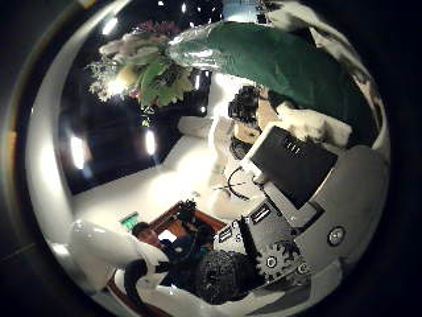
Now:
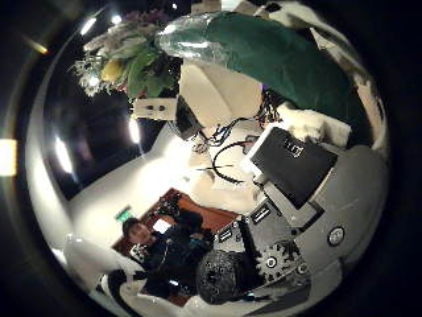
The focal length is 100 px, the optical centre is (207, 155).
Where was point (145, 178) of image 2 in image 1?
[156, 189]
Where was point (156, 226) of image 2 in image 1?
[162, 236]
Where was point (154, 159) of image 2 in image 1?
[166, 172]
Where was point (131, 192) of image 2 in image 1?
[141, 199]
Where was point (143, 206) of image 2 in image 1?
[153, 213]
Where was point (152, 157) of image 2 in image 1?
[164, 170]
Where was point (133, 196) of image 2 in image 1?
[142, 203]
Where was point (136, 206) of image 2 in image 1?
[144, 214]
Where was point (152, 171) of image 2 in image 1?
[163, 182]
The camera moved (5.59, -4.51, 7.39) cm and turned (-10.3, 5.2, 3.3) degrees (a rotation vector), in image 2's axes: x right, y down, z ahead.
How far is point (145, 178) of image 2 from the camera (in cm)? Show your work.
Match in image 1: (156, 189)
Lens distortion: too large to triangulate
Estimated depth ≈ 176.4 cm
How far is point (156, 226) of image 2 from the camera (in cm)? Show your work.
Match in image 1: (162, 236)
Lens distortion: too large to triangulate
Estimated depth ≈ 123.1 cm
